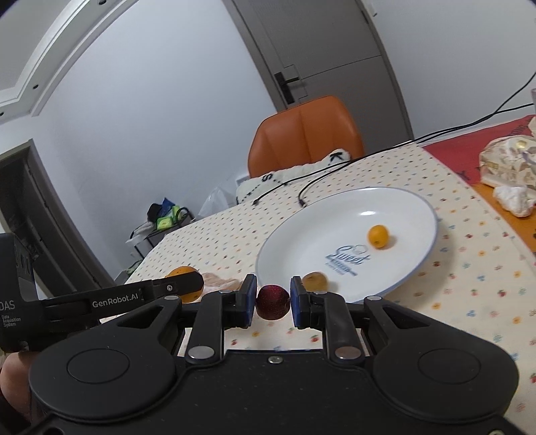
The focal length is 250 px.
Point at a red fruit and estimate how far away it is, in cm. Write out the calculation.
Pixel: (272, 304)
Opposite edges: (272, 284), (272, 320)
Apparent size = 320 - 284 = 36 px
True size ≈ 1.9 cm
Distance from the camera = focal length × true size / apparent size = 250 × 1.9 / 36 = 13.2 cm
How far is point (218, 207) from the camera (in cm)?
172.4
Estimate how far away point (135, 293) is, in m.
0.150
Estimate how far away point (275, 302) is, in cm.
12.2
